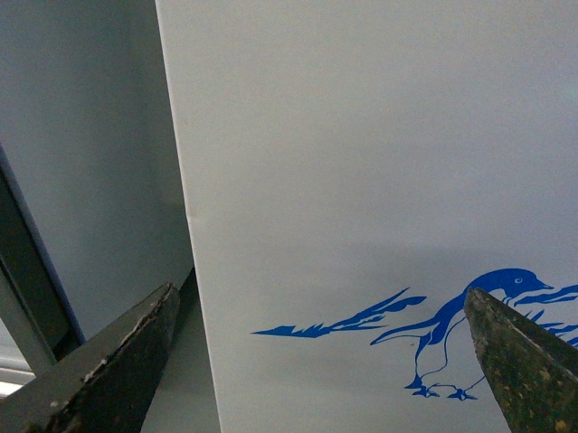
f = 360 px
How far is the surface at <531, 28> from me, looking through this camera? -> It's about 150 millimetres away.
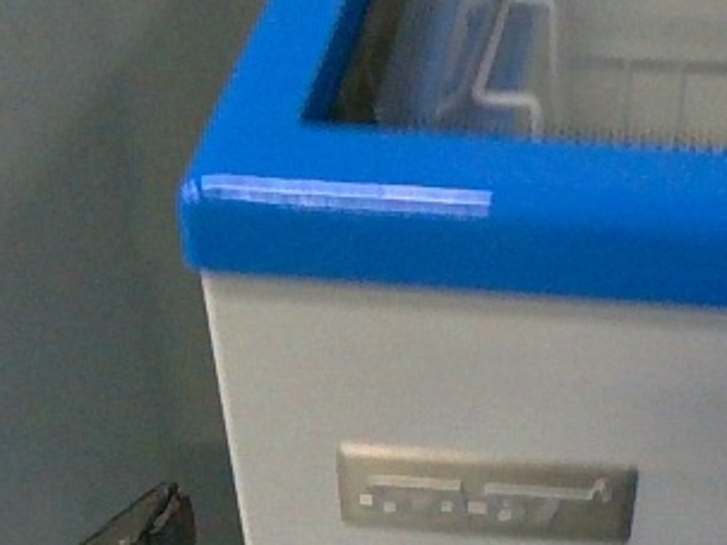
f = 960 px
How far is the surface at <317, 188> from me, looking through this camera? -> It's about 200 millimetres away.
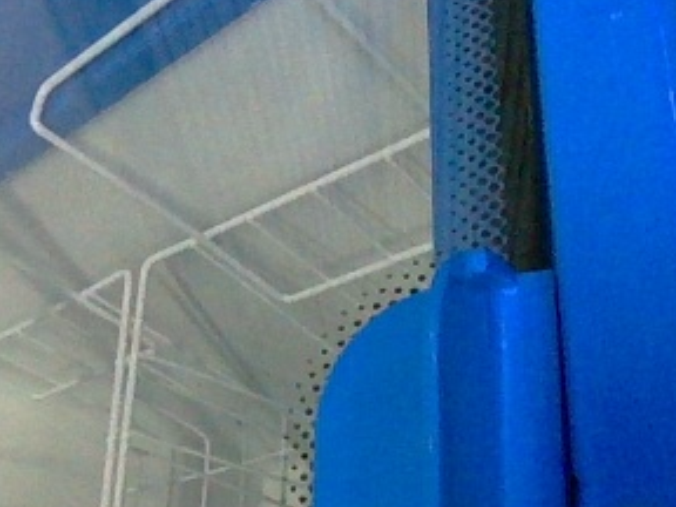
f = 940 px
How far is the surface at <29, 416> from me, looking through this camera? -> It's about 647 millimetres away.
